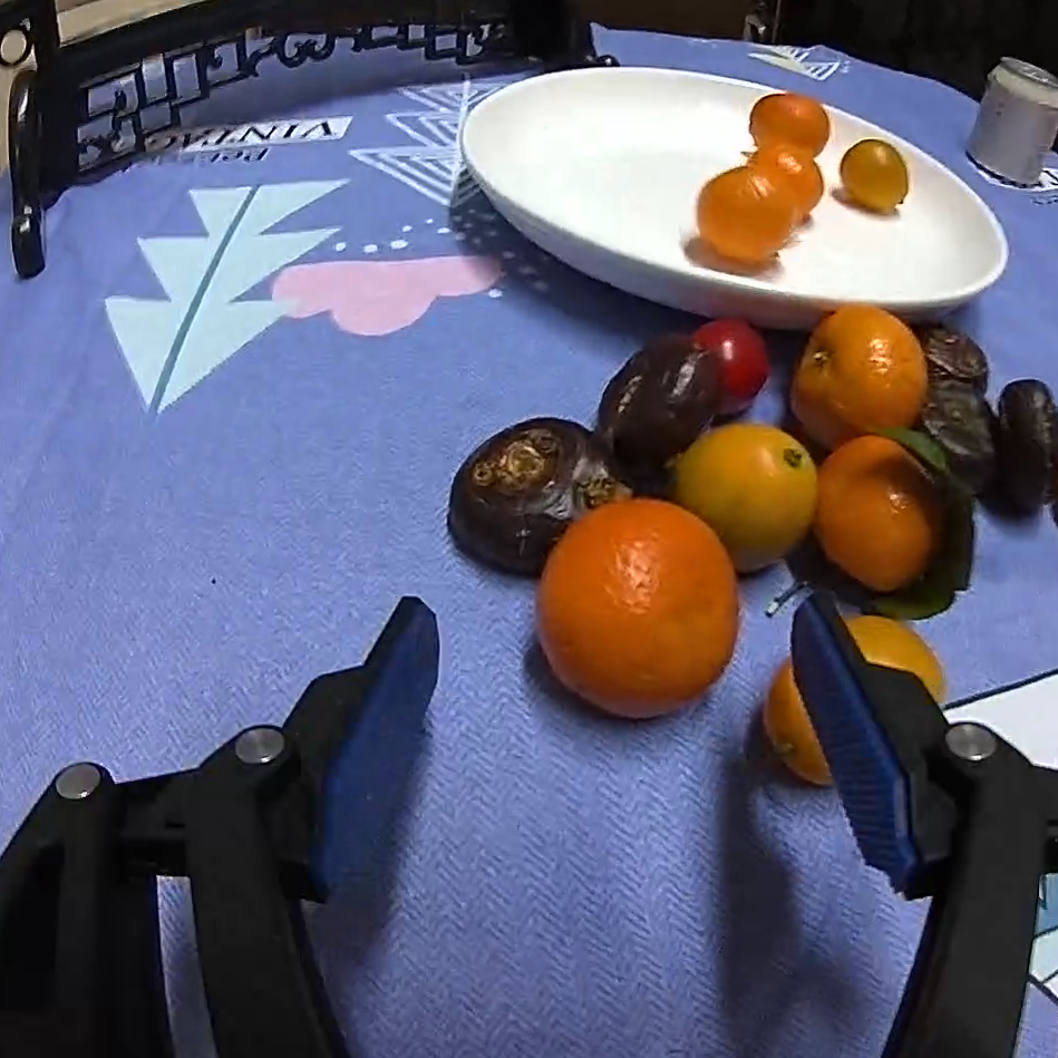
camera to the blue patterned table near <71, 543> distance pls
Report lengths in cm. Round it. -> Close to 15 centimetres.
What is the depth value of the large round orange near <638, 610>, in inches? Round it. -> Maybe 5 inches.
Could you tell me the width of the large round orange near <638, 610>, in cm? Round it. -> I'd estimate 4 centimetres.
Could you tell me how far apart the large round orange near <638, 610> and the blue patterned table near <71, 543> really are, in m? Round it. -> roughly 0.16 metres
